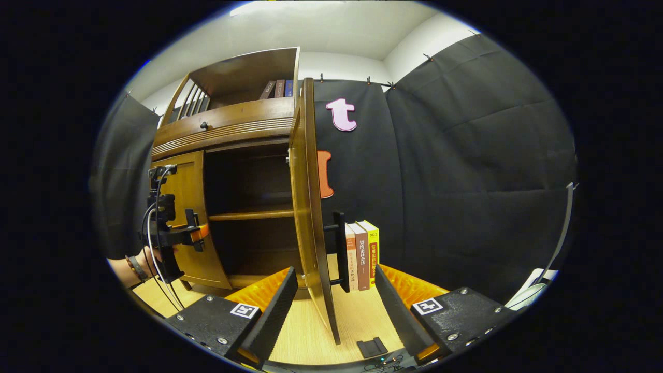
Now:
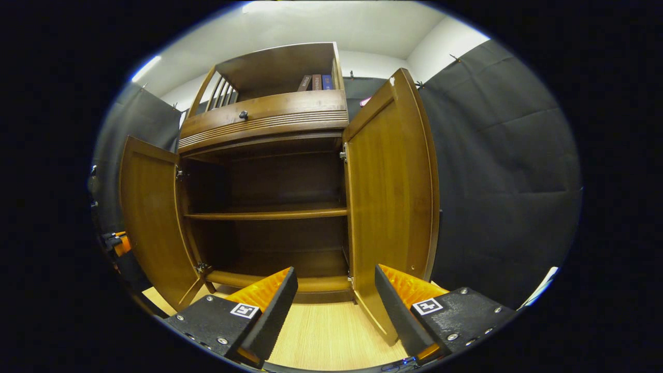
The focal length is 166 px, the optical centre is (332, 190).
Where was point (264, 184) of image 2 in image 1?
[230, 187]
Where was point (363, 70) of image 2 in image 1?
[337, 72]
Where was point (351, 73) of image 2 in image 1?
[321, 76]
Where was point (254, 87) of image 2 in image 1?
[224, 92]
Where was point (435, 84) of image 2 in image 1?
[405, 84]
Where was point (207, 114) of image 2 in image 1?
[177, 123]
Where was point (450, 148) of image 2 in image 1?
[417, 148]
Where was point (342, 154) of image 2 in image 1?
[287, 159]
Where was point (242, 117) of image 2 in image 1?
[203, 127]
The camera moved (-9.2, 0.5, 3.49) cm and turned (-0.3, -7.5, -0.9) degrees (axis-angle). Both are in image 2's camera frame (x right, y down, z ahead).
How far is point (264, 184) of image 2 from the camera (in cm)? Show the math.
In image 1: (230, 187)
Lens distortion: too large to triangulate
Depth by eye ≈ 80.9 cm
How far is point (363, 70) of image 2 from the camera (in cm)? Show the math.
In image 1: (337, 72)
Lens distortion: too large to triangulate
Depth by eye ≈ 117.3 cm
